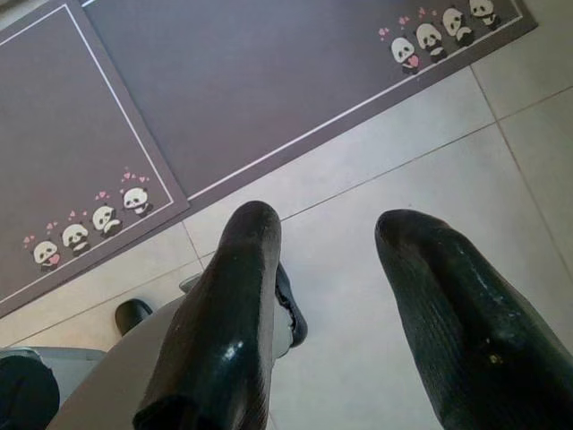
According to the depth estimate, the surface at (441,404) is 7.2 cm from the camera.
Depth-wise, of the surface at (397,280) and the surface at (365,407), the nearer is the surface at (397,280).
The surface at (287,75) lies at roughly 63.0 cm from the camera.
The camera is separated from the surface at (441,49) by 61.5 cm.
